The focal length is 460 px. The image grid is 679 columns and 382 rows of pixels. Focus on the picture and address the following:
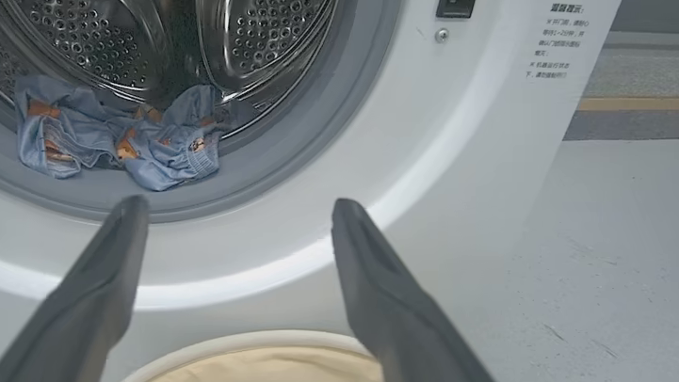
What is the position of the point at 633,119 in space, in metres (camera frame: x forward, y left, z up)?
(1.237, -0.707, 0.177)

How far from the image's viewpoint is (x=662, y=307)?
826 millimetres

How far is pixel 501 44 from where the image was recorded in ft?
1.025

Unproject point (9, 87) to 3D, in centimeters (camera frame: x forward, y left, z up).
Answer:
(35.2, 28.0, 8.7)

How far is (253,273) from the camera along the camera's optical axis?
409 mm

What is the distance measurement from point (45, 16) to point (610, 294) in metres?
0.961

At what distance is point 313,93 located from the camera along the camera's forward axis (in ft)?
1.072

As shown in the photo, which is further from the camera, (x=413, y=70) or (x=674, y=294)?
(x=674, y=294)

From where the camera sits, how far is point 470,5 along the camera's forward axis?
0.983 ft

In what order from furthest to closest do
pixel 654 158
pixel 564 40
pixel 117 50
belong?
pixel 654 158
pixel 117 50
pixel 564 40

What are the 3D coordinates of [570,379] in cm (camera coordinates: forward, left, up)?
(69.5, -30.7, -25.3)

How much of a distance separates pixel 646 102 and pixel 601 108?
9.6 cm

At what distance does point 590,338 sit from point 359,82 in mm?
630

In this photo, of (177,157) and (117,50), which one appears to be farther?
(117,50)

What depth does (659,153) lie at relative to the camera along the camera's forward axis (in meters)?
1.204

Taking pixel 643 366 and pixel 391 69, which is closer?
pixel 391 69

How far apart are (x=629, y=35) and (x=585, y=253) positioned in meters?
0.728

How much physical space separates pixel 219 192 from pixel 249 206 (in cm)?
3.0

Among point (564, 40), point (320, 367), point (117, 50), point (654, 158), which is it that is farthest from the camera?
point (654, 158)

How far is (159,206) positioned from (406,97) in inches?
7.97

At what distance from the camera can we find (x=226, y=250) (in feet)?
1.292

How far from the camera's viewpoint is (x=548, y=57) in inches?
12.47

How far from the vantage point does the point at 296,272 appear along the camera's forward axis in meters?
0.402
